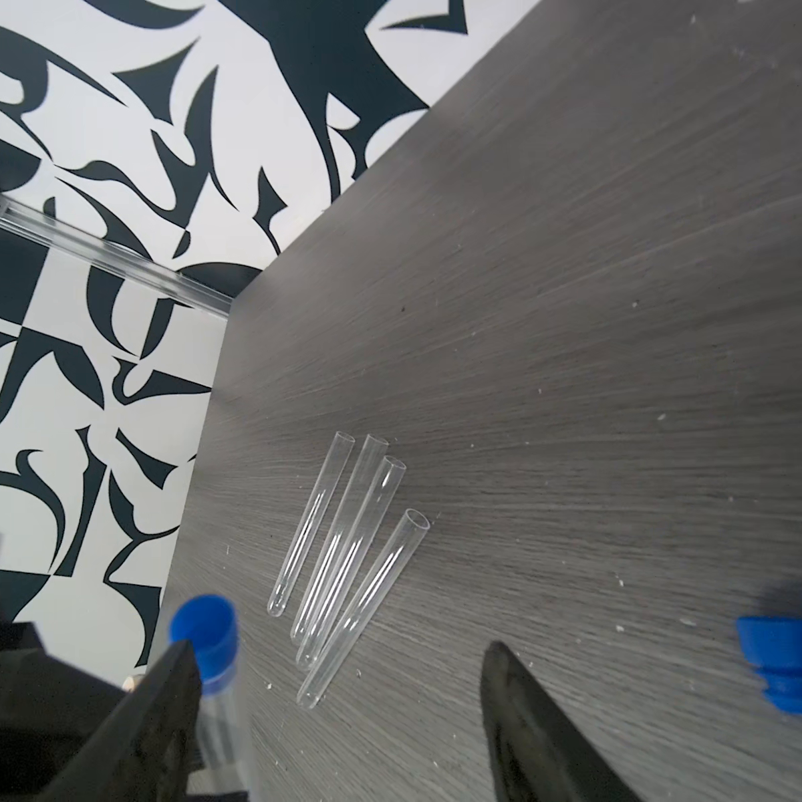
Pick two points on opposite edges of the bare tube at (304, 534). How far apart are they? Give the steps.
Real size ≈ 15.3 cm
Edge pixels: (271, 615), (346, 434)
Size in pixels = √((346 - 271)² + (615 - 434)²) = 196 px
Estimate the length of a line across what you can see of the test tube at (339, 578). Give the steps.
Real size ≈ 15.4 cm
Edge pixels: (299, 665), (395, 458)
Size in pixels = √((395 - 299)² + (665 - 458)²) = 228 px
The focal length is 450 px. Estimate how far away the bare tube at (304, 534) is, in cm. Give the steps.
Depth = focal length · real size / size in pixels = 450 · 15.3 / 196 = 35.1 cm
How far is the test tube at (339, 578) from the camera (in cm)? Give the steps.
Depth = focal length · real size / size in pixels = 450 · 15.4 / 228 = 30.4 cm
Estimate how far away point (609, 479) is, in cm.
17.8
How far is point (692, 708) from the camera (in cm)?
13.8
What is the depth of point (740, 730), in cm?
12.8
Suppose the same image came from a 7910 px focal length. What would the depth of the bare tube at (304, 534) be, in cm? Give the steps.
Depth = focal length · real size / size in pixels = 7910 · 15.3 / 196 = 617.5 cm
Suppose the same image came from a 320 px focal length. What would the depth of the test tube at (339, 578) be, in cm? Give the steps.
Depth = focal length · real size / size in pixels = 320 · 15.4 / 228 = 21.6 cm
